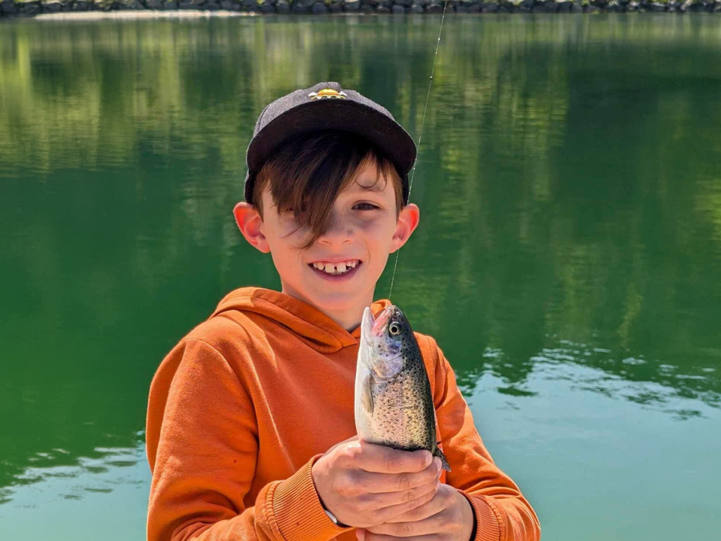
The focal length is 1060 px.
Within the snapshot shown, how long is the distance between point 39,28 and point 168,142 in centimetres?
2431

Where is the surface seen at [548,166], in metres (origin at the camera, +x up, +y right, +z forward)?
(1.01, 1.83, 10.40)

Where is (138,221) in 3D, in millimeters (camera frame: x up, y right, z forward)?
(383, -1727, 8213)

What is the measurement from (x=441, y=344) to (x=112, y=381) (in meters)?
1.69

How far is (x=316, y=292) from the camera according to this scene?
1661 mm

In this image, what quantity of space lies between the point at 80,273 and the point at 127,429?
8.65 feet

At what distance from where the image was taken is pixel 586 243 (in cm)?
771

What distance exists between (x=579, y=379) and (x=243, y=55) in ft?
62.4

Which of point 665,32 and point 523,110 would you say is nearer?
point 523,110

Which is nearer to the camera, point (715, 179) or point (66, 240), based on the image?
point (66, 240)

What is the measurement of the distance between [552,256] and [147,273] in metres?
2.75

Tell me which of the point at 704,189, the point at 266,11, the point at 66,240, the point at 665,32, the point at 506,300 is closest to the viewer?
the point at 506,300

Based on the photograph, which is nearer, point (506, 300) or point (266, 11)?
point (506, 300)

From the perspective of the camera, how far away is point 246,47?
25626 millimetres

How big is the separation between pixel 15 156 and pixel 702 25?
1093 inches

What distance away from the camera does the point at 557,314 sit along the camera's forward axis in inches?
241

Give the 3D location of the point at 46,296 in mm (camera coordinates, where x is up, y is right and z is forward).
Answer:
(-160, -1934, 6463)

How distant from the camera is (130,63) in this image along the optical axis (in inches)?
852

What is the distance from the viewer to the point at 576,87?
17.0m

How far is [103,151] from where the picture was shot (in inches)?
445

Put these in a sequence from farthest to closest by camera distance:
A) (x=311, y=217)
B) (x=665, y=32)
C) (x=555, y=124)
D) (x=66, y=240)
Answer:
(x=665, y=32)
(x=555, y=124)
(x=66, y=240)
(x=311, y=217)

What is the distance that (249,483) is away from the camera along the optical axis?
154 centimetres

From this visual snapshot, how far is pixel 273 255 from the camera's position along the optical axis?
5.55ft
